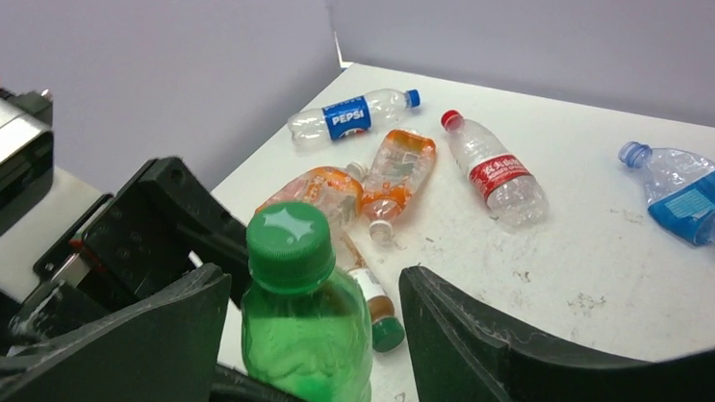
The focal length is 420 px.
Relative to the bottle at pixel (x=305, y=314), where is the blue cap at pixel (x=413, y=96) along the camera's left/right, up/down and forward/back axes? 16.6cm to the right / 25.3cm up / 57.1cm forward
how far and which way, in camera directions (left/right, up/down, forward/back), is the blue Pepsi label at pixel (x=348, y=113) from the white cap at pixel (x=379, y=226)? 3.0cm to the left / 19.1cm up / 16.5cm forward
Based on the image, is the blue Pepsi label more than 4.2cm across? yes
